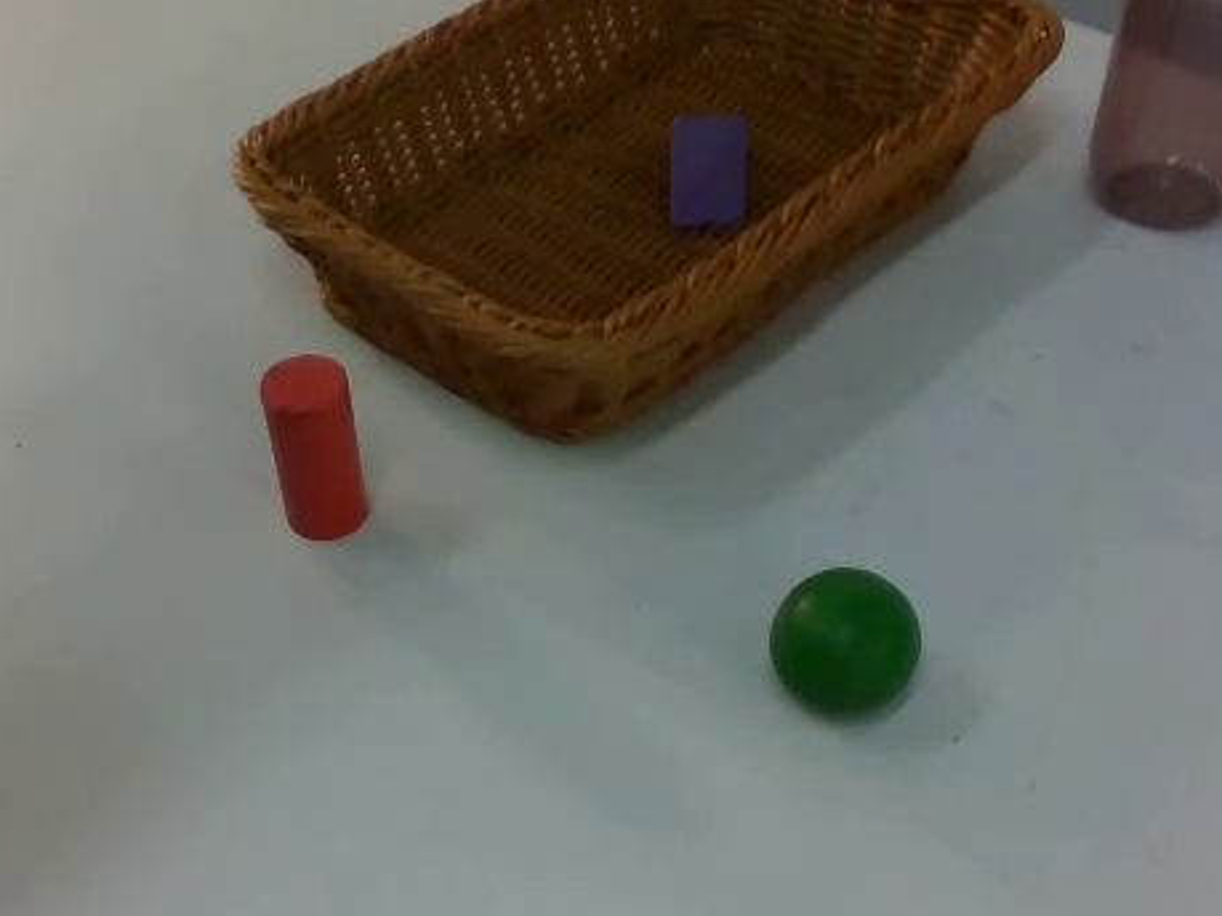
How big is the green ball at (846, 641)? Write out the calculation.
Actual span ≈ 4.3 cm
Endpoints: (770, 641), (919, 641)
Span in the image = 919 - 770 = 149 px
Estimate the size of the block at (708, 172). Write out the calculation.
Actual span ≈ 4.3 cm
Endpoints: (708, 115), (708, 227)
Span in the image = 227 - 115 = 112 px
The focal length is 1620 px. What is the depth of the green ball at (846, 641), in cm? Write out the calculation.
Distance from the camera = focal length × actual span / span in the image = 1620 × 4.3 / 149 = 46.8 cm
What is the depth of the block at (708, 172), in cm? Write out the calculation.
Distance from the camera = focal length × actual span / span in the image = 1620 × 4.3 / 112 = 62.2 cm
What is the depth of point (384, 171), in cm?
65.4
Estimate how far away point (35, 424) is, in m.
0.614
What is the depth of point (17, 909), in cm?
47.2
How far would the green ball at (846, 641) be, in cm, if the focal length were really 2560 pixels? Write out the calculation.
Distance from the camera = focal length × actual span / span in the image = 2560 × 4.3 / 149 = 73.9 cm
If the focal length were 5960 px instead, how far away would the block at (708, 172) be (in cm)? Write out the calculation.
Distance from the camera = focal length × actual span / span in the image = 5960 × 4.3 / 112 = 228.8 cm
